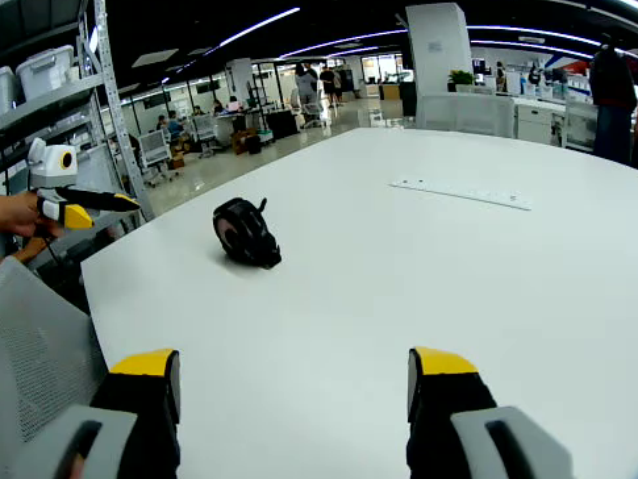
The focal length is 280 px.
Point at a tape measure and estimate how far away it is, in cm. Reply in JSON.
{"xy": [245, 232], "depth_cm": 35.8}
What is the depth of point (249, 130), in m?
4.565
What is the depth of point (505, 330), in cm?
19.2
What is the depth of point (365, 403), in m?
0.179
